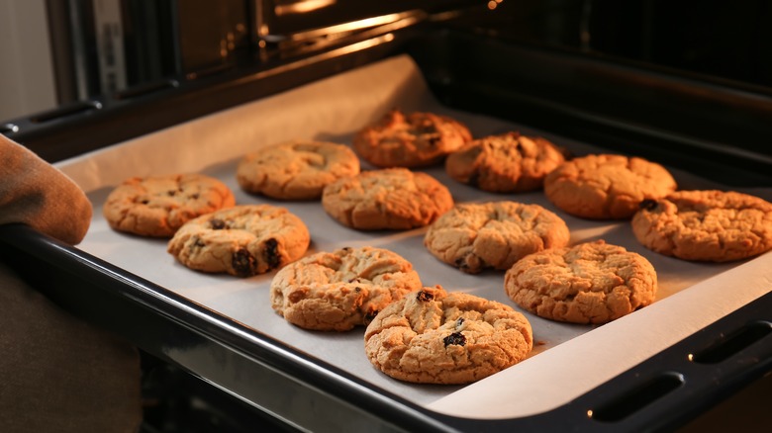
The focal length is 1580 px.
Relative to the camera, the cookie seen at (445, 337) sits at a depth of 76 centimetres.
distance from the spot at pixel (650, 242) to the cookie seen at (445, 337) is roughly 18 centimetres
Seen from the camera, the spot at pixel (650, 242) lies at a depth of 89 centimetres.
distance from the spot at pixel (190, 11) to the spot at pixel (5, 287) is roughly 32 centimetres
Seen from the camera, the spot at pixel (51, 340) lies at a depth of 79 centimetres.
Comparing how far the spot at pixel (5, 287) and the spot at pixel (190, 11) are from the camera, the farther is the spot at pixel (190, 11).
